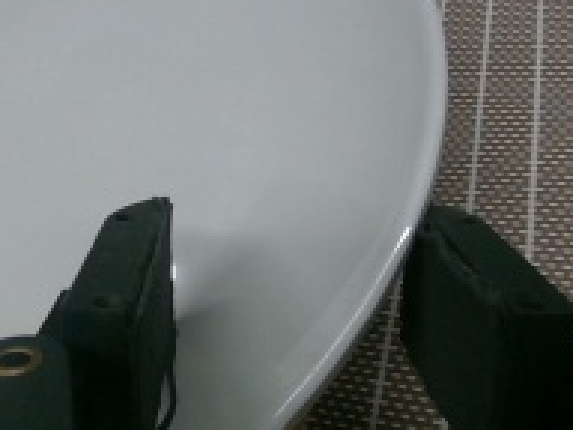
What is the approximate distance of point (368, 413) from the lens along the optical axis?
0.416 feet

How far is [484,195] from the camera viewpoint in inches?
5.89

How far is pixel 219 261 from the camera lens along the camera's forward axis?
12.3 cm

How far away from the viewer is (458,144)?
15.9 cm

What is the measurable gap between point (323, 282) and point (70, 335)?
4.6 centimetres

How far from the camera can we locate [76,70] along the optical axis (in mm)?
180

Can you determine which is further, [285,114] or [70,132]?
[70,132]

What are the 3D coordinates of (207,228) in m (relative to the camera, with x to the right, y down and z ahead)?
(-0.017, 0.003, 0.133)

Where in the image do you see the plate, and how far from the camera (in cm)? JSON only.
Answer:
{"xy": [49, 106], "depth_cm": 17.6}

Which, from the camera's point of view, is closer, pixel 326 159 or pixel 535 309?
pixel 535 309

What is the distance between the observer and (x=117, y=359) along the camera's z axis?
0.229 feet

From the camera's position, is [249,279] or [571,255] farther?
[571,255]

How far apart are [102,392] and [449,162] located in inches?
4.31

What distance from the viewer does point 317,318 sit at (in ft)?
0.322

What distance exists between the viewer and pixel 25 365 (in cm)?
6.8

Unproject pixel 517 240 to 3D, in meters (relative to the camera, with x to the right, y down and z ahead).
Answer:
(0.049, 0.005, 0.142)

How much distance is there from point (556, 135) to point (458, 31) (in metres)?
0.045
